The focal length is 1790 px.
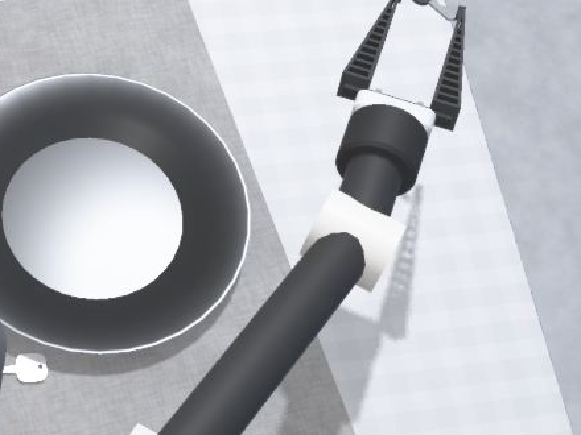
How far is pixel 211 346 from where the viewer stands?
1.500 m

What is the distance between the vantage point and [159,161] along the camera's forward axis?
156.5cm

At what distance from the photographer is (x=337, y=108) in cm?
163.3

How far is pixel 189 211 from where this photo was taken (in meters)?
1.547

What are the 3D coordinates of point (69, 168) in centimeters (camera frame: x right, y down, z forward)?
(-19.1, -4.3, 154.5)

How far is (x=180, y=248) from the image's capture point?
1.530 m

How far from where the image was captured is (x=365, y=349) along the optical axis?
1527mm

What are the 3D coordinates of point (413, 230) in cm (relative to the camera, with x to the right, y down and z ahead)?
(10.9, 1.1, 159.0)

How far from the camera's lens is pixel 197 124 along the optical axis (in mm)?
1573

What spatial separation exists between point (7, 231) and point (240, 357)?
1.274 ft

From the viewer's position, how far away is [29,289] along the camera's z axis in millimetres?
1481
